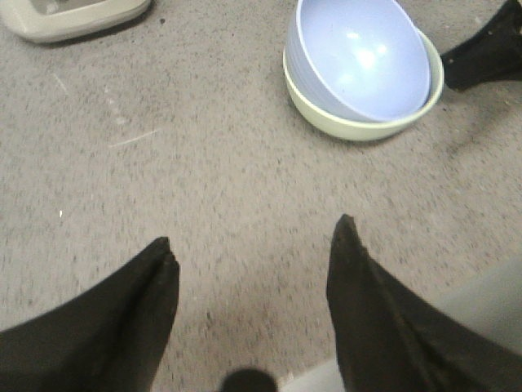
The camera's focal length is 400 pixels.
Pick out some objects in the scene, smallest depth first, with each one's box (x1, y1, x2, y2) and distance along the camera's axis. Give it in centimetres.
beige plastic object: [283, 30, 445, 141], 31.5 cm
light blue bowl: [286, 0, 431, 122], 38.9 cm

